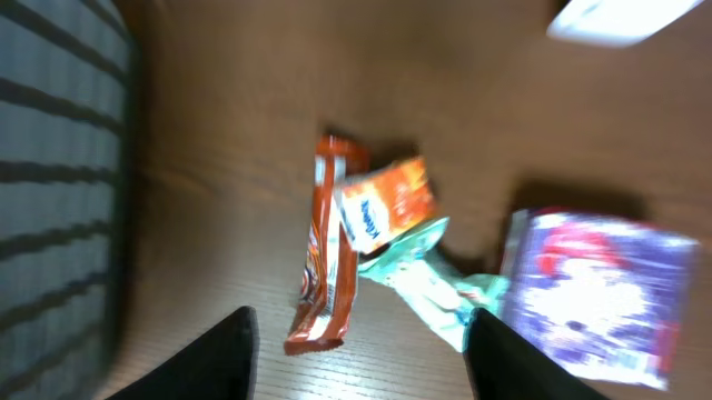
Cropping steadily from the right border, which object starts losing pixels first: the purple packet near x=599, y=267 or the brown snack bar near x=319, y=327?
The purple packet
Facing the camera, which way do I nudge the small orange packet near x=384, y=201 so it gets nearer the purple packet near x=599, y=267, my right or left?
Left
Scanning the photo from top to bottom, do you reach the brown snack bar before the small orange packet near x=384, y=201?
No
